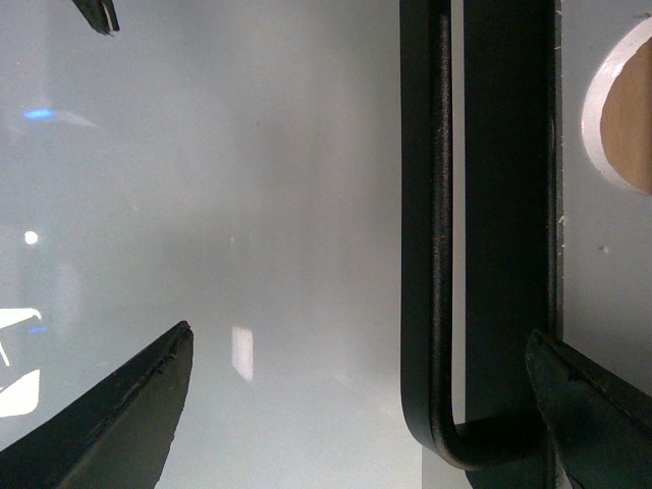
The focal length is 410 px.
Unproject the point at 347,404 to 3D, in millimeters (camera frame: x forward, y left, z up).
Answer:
(273, -15, -105)

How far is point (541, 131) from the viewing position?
9.8 centimetres

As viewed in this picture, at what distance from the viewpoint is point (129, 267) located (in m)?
0.214

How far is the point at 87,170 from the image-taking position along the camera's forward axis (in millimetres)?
205

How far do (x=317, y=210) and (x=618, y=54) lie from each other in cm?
18.5

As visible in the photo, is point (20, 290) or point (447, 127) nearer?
point (447, 127)

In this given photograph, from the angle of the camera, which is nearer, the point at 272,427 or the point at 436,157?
the point at 436,157

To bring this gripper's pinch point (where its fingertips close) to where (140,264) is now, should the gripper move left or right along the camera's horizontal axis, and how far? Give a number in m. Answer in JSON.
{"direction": "left", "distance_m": 0.107}

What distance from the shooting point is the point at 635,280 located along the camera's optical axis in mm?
87

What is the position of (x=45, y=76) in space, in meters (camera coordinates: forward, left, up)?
(0.196, 0.137, 0.084)

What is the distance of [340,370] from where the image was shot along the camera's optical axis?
0.270m

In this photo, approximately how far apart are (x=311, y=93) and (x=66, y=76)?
133mm

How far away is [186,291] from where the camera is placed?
227 millimetres

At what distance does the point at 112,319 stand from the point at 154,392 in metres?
0.153

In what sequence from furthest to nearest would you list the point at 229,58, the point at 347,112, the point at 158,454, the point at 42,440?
the point at 347,112 > the point at 229,58 > the point at 158,454 > the point at 42,440

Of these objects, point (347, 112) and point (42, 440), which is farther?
point (347, 112)

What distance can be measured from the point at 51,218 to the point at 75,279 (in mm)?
32

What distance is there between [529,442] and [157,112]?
8.71 inches

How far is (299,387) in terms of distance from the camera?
0.257m

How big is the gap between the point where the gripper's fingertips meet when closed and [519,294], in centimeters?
4.3

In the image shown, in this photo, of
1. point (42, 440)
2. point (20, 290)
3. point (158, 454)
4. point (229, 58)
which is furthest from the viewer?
point (229, 58)

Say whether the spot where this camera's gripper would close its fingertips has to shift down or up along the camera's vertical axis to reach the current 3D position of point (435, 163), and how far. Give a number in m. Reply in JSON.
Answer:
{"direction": "up", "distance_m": 0.041}

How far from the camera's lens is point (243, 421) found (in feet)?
0.791

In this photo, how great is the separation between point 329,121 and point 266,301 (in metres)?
0.121

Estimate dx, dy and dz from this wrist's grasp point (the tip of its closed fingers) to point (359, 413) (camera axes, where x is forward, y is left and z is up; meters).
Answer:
(0.176, -0.015, -0.090)

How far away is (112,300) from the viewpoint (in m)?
0.211

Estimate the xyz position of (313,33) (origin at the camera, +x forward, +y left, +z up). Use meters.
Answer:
(0.256, 0.008, 0.137)
